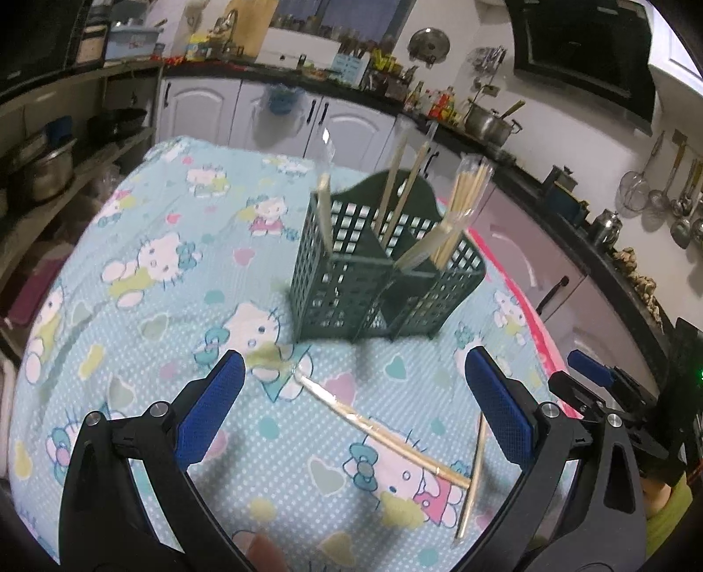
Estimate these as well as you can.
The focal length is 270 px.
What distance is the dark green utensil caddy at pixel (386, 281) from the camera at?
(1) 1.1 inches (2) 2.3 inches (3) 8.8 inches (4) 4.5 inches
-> (3) 8.8 inches
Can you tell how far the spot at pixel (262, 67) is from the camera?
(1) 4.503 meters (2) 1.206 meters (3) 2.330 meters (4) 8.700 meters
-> (2) 1.206 meters
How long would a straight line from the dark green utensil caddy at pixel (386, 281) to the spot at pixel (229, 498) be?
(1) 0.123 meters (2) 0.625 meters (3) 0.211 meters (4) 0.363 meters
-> (3) 0.211 meters
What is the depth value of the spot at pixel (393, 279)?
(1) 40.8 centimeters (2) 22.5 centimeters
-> (2) 22.5 centimeters
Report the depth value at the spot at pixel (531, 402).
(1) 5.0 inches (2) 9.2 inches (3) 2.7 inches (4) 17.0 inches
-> (3) 2.7 inches
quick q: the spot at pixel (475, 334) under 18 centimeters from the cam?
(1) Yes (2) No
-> (2) No
